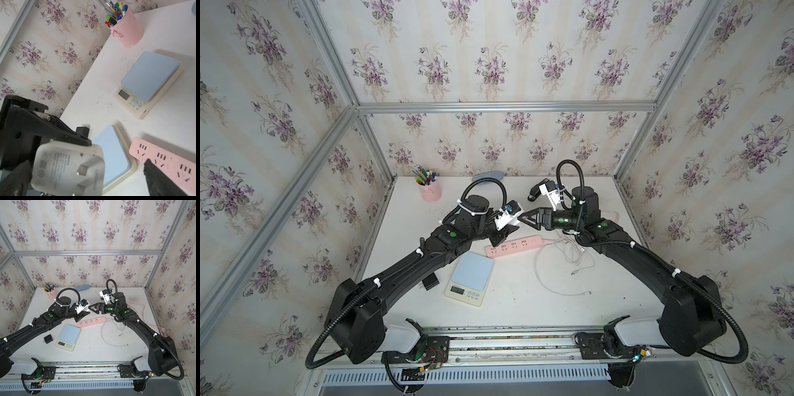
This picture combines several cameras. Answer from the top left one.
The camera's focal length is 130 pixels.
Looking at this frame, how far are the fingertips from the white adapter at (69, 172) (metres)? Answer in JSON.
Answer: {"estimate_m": 0.014}
